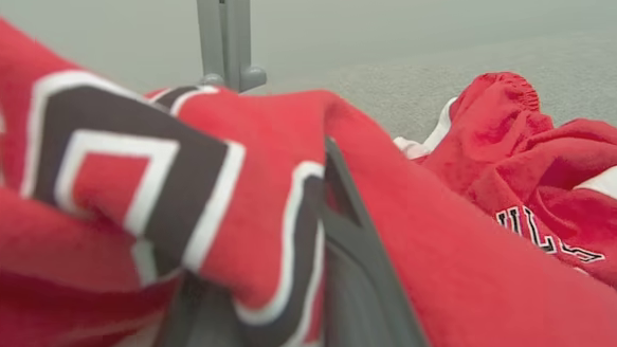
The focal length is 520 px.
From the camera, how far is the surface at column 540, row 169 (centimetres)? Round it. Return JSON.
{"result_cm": 30}

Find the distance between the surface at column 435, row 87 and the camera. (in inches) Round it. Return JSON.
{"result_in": 21}

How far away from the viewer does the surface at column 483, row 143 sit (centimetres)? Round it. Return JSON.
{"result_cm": 35}

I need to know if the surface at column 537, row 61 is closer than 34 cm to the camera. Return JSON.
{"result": false}

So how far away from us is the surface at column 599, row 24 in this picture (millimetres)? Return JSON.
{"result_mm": 1065}

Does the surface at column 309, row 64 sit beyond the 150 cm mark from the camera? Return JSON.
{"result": false}

